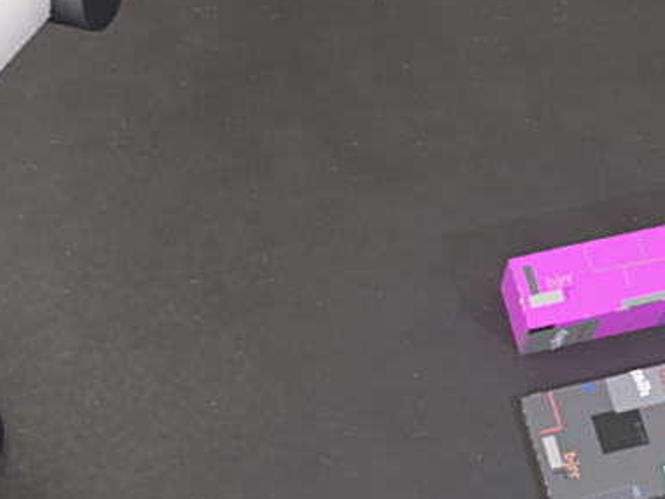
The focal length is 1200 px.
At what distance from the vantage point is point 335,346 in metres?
1.158

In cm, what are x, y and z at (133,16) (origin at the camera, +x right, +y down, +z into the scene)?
(-21.3, -24.8, 132.2)

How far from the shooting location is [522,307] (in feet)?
3.590

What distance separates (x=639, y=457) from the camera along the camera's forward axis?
1089 mm

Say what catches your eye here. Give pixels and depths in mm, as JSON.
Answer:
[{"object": "box", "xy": [617, 285], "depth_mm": 1099}]

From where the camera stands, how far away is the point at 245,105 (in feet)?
4.173

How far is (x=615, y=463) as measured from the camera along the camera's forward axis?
1.088 m

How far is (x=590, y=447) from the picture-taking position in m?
1.095

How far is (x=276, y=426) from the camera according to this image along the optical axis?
3.696 ft

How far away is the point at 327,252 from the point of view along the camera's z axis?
1200mm
